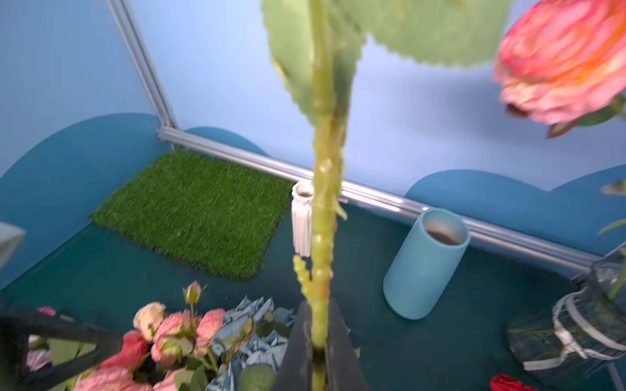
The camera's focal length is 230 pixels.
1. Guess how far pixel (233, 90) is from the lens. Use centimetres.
About 60.0 centimetres
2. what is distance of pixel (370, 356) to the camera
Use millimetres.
About 429 millimetres
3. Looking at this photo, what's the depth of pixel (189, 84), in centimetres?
About 64.5 centimetres
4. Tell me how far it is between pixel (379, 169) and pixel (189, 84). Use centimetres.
About 57.3 centimetres
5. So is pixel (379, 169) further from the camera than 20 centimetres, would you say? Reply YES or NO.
YES
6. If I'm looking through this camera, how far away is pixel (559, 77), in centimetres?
About 13.9 centimetres
